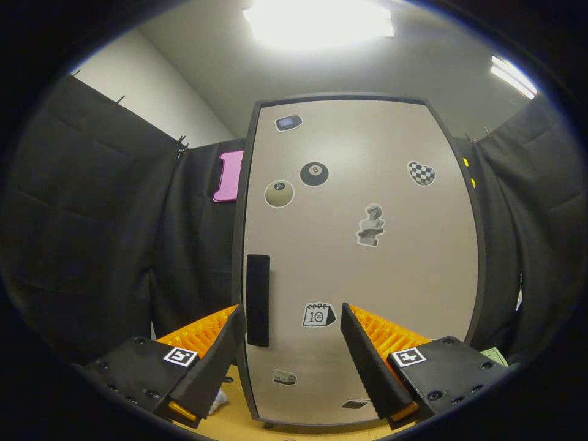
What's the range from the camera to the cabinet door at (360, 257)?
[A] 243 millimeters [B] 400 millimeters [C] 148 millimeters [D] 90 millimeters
A
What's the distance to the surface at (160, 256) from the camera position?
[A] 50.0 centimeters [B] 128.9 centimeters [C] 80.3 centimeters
C
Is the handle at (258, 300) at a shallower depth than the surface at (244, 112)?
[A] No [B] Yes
B
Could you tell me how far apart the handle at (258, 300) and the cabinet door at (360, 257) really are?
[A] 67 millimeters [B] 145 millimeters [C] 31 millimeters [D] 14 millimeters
B
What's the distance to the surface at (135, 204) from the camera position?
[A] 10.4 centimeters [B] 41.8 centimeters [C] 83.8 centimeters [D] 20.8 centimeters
C
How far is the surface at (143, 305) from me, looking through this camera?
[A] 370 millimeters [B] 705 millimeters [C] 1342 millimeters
B
